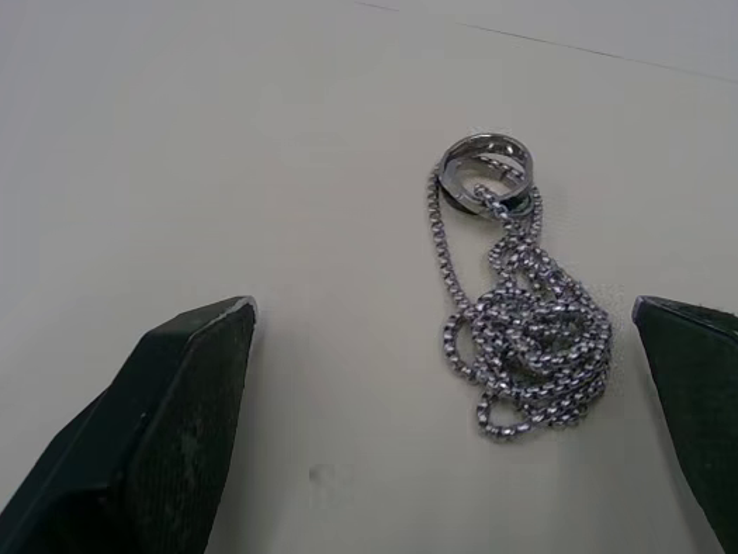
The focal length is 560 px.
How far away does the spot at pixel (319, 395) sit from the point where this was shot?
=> Around 4.1 in.
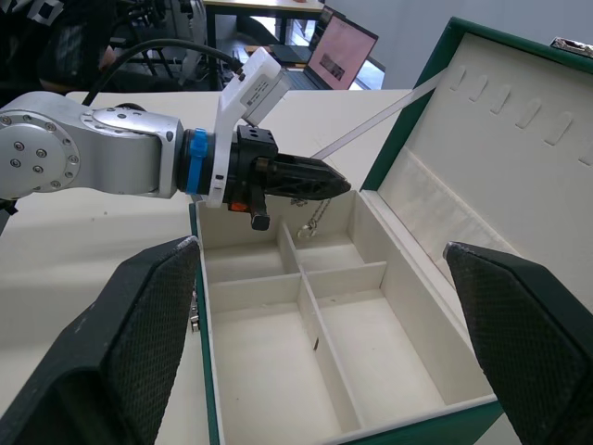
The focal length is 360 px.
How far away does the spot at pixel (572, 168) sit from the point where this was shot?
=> Around 8.3 in.
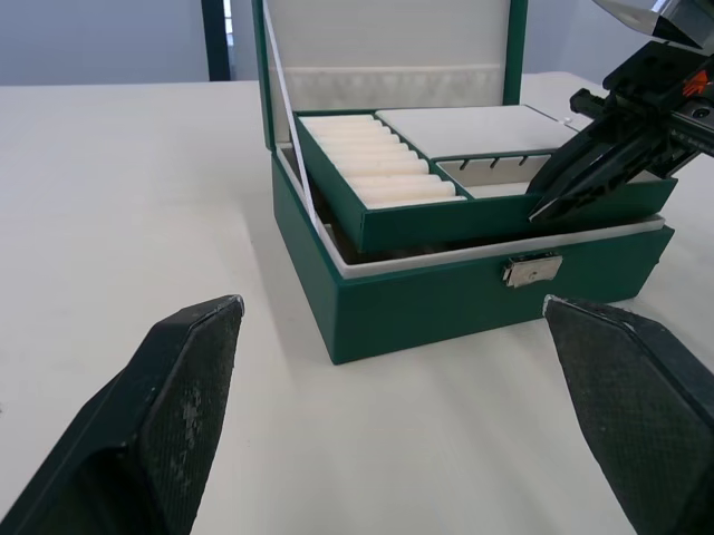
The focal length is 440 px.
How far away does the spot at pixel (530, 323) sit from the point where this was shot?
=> Around 10.9 in.
